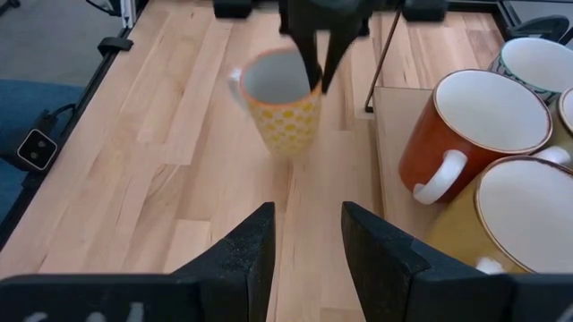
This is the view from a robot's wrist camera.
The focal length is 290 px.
The approach depth from the fingertips to the orange-red mug at [470, 134] is about 0.13 m.
With the gripper as reference, the orange-red mug at [470, 134] sits to the right.
